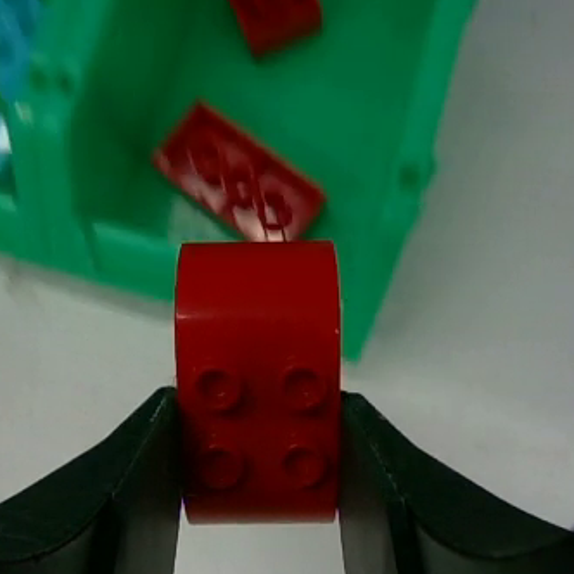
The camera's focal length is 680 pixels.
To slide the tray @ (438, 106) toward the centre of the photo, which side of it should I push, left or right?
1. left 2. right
2.

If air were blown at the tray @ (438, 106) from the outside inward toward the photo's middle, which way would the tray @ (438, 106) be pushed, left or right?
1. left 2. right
1.

